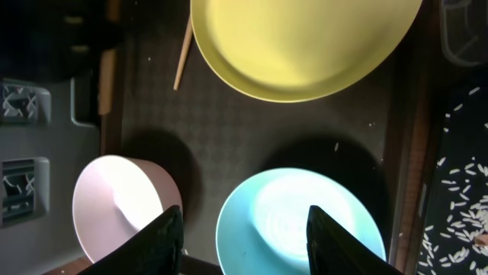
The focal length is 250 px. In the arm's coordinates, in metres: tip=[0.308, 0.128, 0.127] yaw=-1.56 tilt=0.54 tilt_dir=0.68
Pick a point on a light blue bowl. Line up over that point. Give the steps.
Light blue bowl: at (253, 252)
Going straight down, the gripper lands at: (293, 176)
Offset right in the picture ≈ -0.034 m
Offset up in the picture ≈ -0.070 m
Picture right, in the arm's axes = (cos(yaw), sin(yaw)) = (cos(-1.56), sin(-1.56)) = (0.011, -1.000)
Picture up, in the arm's axes = (-sin(yaw), cos(yaw)) = (1.000, 0.011)
Move = offset right × picture right + offset up × picture up = -0.034 × (0.011, -1.000) + (-0.070) × (1.000, 0.011) = (-0.070, 0.033) m
Target = tip + move = (0.308, 0.128) + (-0.070, 0.033) = (0.238, 0.161) m
Length of the move = √((-0.070)² + 0.033²) = 0.077 m
Already lined up (within 0.02 m)? 0.077 ≥ 0.02, so no
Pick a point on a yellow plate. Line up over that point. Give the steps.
Yellow plate: at (288, 49)
Going straight down, the gripper lands at: (293, 176)
Offset right in the picture ≈ -0.006 m
Offset up in the picture ≈ 0.109 m
Picture right, in the arm's axes = (cos(yaw), sin(yaw)) = (cos(-1.56), sin(-1.56)) = (0.011, -1.000)
Picture up, in the arm's axes = (-sin(yaw), cos(yaw)) = (1.000, 0.011)
Move = offset right × picture right + offset up × picture up = -0.006 × (0.011, -1.000) + 0.109 × (1.000, 0.011) = (0.109, 0.007) m
Target = tip + move = (0.308, 0.128) + (0.109, 0.007) = (0.417, 0.135) m
Length of the move = √(0.109² + 0.007²) = 0.109 m
Already lined up (within 0.02 m)? 0.109 ≥ 0.02, so no
